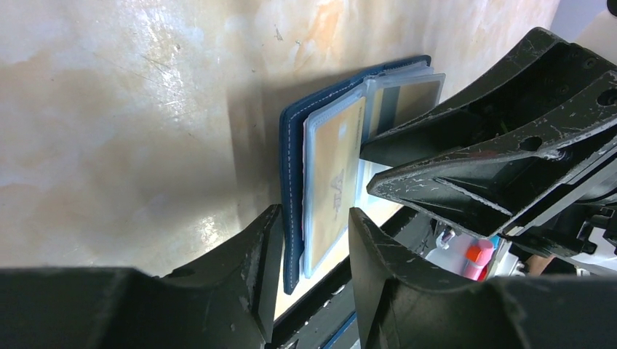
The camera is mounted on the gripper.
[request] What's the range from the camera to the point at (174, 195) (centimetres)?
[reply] approx. 11.9 centimetres
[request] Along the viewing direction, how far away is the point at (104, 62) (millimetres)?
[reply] approx. 87 millimetres
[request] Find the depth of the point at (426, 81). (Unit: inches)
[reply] approx. 8.7 inches
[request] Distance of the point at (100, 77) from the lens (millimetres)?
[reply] approx. 88 millimetres
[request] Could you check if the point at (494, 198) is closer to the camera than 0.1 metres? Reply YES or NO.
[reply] NO
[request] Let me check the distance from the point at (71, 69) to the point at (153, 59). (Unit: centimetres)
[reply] approx. 2.2 centimetres
